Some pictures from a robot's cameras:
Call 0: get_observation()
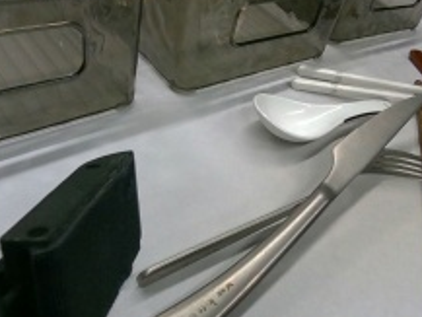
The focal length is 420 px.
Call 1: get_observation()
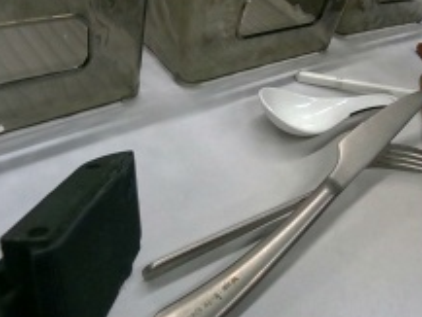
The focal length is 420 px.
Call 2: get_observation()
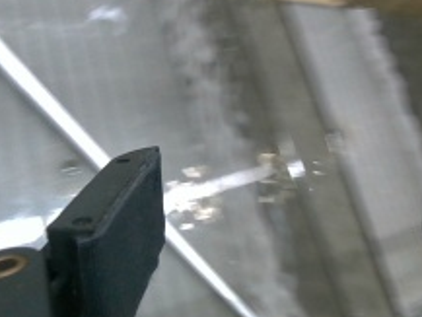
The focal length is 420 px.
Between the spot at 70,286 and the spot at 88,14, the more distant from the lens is the spot at 88,14.
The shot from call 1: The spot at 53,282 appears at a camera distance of 67 mm.
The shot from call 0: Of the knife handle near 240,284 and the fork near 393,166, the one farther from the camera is the fork.
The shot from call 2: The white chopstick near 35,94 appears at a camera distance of 225 mm.
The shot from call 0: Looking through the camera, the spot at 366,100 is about 321 mm away.
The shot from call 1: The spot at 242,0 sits 251 mm from the camera.
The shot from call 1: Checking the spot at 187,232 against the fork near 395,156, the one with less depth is the spot at 187,232.
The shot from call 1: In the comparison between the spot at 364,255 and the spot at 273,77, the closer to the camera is the spot at 364,255.
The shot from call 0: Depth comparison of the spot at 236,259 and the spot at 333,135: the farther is the spot at 333,135.
